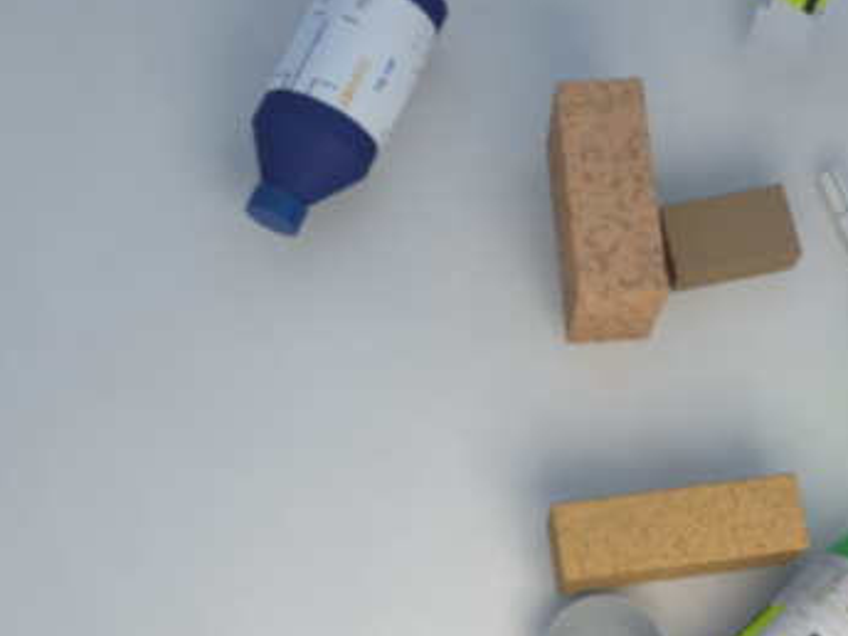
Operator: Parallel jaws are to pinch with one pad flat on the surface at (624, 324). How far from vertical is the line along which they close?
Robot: approx. 90 deg
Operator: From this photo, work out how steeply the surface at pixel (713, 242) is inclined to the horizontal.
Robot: approx. 0 deg
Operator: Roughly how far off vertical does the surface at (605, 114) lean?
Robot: approx. 90 deg
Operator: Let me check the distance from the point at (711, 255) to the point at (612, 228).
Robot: approx. 7.5 cm
